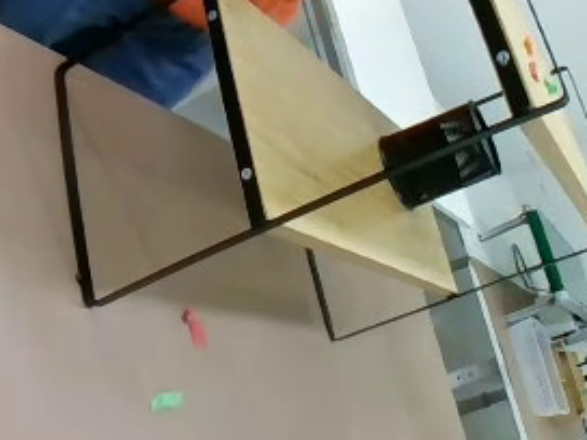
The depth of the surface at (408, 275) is 28.1 in.
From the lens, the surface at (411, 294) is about 47.8 in away.
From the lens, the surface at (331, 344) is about 35.1 in away.
